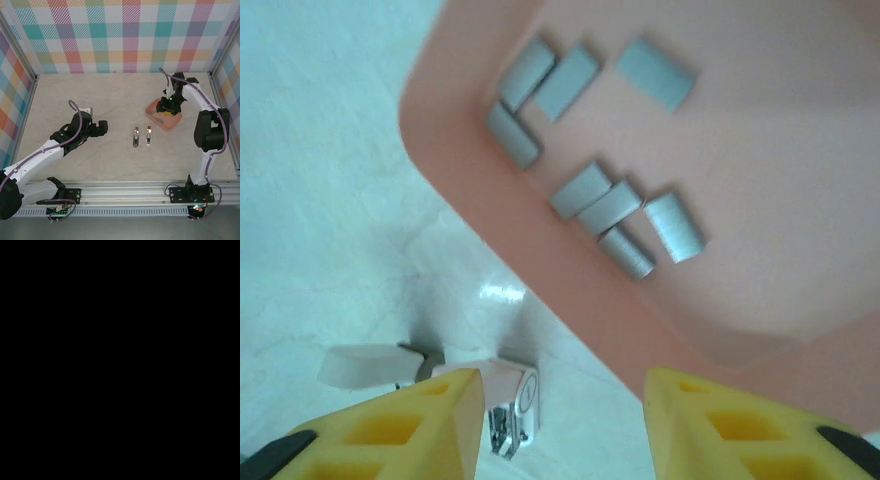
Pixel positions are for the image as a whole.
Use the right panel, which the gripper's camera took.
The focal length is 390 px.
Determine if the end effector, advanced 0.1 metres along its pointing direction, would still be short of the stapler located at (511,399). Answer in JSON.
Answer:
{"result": false}
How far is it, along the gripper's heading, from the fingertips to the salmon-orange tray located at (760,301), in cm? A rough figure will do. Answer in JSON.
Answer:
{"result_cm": 7}
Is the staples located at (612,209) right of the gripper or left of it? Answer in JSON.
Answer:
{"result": "right"}
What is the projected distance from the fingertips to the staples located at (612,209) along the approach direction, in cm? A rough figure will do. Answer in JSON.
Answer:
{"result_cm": 9}
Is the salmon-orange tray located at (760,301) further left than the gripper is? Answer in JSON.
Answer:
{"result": false}
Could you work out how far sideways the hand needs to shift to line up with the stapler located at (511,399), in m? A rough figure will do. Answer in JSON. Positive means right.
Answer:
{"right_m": -0.02}
